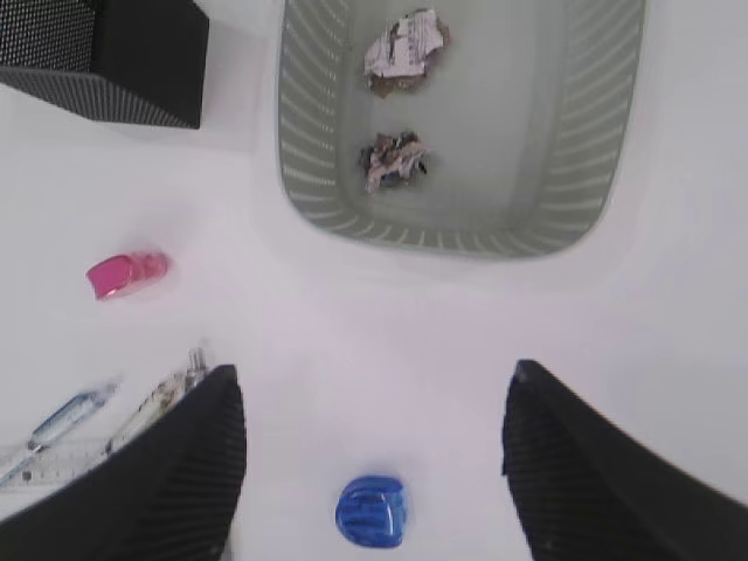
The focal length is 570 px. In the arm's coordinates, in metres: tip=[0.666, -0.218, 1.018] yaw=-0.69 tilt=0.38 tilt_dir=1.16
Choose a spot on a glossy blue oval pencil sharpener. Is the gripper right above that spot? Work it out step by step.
Glossy blue oval pencil sharpener: at (372, 508)
Going straight down, the gripper lands at: (404, 277)
Error right in the picture ≈ -0.018 m
Error up in the picture ≈ -0.130 m
Picture right, in the arm's axes = (cos(yaw), sin(yaw)) = (cos(-0.69), sin(-0.69)) = (0.771, -0.637)
Picture up, in the arm's axes = (-sin(yaw), cos(yaw)) = (0.637, 0.771)
Move = error right × picture right + error up × picture up = -0.018 × (0.771, -0.637) + (-0.130) × (0.637, 0.771) = (-0.097, -0.089) m
Goal = tip + move = (0.666, -0.218) + (-0.097, -0.089) = (0.569, -0.307) m
Distance to move = √((-0.097)² + (-0.089)²) = 0.132 m
Lined up (within 0.02 m)? 0.132 ≥ 0.02, so no
